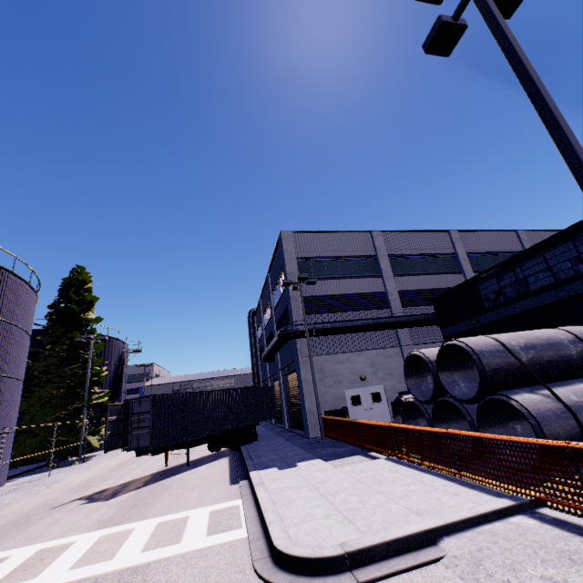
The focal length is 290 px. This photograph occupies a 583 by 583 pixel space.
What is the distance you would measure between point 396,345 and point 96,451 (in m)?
31.8

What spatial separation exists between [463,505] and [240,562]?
4511 millimetres

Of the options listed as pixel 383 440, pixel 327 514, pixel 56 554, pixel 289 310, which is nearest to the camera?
pixel 327 514

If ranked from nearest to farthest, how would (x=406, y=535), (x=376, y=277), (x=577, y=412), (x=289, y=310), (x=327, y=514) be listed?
(x=406, y=535) < (x=327, y=514) < (x=577, y=412) < (x=289, y=310) < (x=376, y=277)

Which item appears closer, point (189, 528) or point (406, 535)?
point (406, 535)

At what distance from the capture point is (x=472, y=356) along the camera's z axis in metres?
8.92

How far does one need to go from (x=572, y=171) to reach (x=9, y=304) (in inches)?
1002

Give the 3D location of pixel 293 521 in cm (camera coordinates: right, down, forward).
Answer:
(5, 495, 627)

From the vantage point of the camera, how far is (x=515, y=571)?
4.02 metres

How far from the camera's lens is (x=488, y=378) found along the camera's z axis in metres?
8.61

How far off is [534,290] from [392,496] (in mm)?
12699

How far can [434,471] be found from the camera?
824 centimetres

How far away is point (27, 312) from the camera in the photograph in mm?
19812

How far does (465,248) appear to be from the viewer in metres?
27.0

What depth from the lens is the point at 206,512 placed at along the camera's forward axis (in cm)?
838

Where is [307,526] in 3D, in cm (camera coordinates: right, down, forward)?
(32, 478, 592)

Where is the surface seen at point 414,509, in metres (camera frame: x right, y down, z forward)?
(2.54, 4.50, 6.01)

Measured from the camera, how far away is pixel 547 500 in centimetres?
539

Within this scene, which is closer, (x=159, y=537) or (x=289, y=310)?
(x=159, y=537)

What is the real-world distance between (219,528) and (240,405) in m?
12.6

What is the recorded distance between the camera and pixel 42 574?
6.12m

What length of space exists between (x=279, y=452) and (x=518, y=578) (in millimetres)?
12029

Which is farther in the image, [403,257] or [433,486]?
[403,257]
